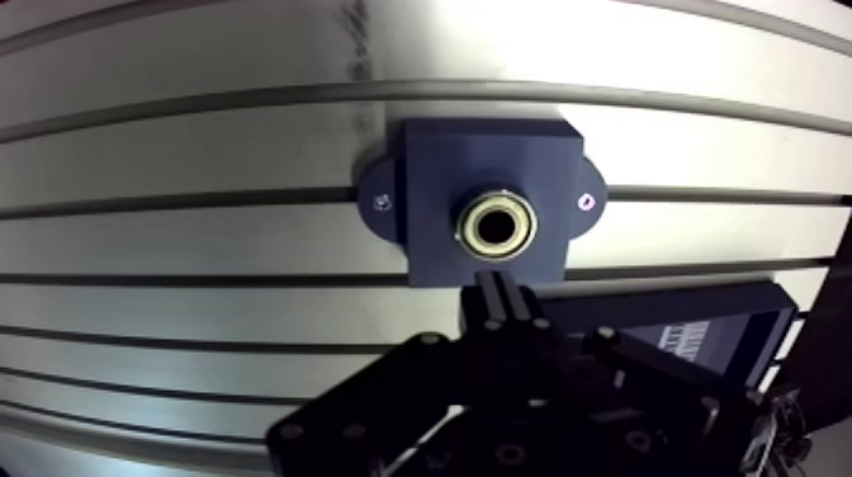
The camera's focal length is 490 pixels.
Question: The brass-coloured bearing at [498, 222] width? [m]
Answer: 0.033 m

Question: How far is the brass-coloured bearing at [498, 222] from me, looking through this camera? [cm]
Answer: 20.4 cm

